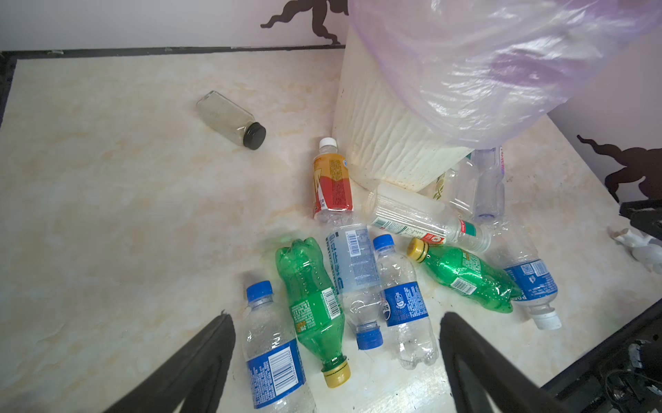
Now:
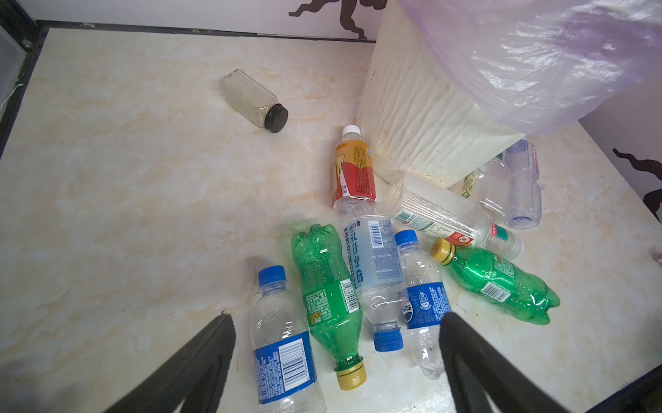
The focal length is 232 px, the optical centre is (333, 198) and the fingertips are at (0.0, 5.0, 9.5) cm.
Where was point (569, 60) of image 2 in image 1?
[502, 88]
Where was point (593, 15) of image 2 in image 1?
[514, 56]
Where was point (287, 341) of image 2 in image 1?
[275, 351]
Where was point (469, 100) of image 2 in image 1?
[423, 124]
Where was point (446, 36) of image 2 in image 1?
[398, 70]
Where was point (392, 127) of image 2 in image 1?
[363, 141]
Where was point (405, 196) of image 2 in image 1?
[380, 205]
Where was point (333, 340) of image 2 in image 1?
[319, 344]
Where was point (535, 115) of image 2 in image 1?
[480, 135]
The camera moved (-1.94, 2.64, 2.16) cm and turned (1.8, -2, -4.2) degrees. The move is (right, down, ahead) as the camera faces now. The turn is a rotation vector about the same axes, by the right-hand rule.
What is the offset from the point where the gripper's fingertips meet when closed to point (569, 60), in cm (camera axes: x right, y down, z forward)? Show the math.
Match in image 1: (502, 88)
Lens distortion: small
With the camera's turn undone = (502, 88) rotated by (-1.8, 2, 4.2) degrees = (520, 107)
Shift in x = 520 - 569 = -49 px
Pixels from centre = 520 - 333 = 187 px
Depth = (focal length · move right - pixels from centre · move ahead) / shift = (232 · (-1.94) - 187 · 2.16) / (-49) = (-450.08 - 403.92) / (-49) = -854 / (-49) = 17.4 cm
Right of the camera ≈ 17.8 cm
Down from the camera ≈ -9.8 cm
From the fingertips = (right, down, depth) - fingertips = (17.8, -9.8, 17.4) - (0.0, 5.0, 9.5) = (17.8, -14.8, 7.9) cm
Between the fingers? no
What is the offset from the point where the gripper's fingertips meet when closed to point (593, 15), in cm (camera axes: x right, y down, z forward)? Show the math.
Match in image 1: (514, 56)
Lens distortion: small
With the camera's turn undone = (514, 56) rotated by (-1.8, 2, 4.2) degrees = (534, 76)
Shift in y = 76 - 15 = 61 px
Pixels from centre = 76 - 198 = -122 px
Depth = (focal length · move down - pixels from centre · move ahead) / shift = (232 · 2.64 - (-122) · 2.16) / 61 = (612.48 - (-263.52)) / 61 = 876 / 61 = 14.4 cm
Right of the camera ≈ 16.3 cm
Down from the camera ≈ -10.8 cm
From the fingertips = (right, down, depth) - fingertips = (16.3, -10.8, 14.4) - (0.0, 5.0, 9.5) = (16.3, -15.8, 4.9) cm
Between the fingers? no
